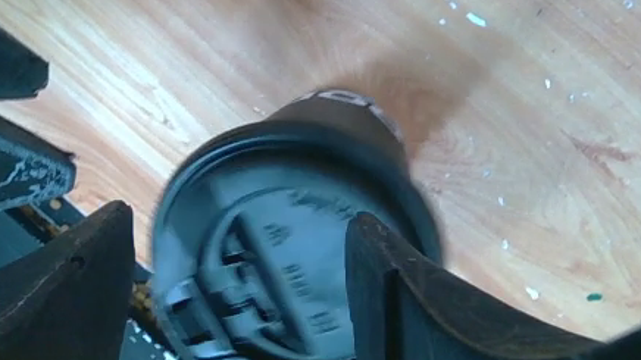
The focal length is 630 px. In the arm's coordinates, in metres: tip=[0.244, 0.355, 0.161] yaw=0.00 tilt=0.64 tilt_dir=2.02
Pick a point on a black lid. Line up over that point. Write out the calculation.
Black lid: pixel (271, 188)
Spot straight below the gripper: (266, 184)
Offset right in the image ≈ 0.002 m
Offset up in the image ≈ -0.002 m
Image right, in the arm's axes = (cos(yaw), sin(yaw)) = (cos(0.00), sin(0.00)) = (1.000, 0.000)
Image up, in the arm's axes = (-sin(yaw), cos(yaw)) = (0.000, 1.000)
Move = offset right · image right + offset up · image up = 0.002 · (1.000, 0.000) + (-0.002) · (0.000, 1.000) = (0.002, -0.002) m
Target = tip + move = (0.244, 0.355) + (0.002, -0.002) = (0.246, 0.353) m
Distance to move = √(0.002² + (-0.002)²) = 0.003 m
Lined up already (within 0.02 m)? 0.003 < 0.02, so yes
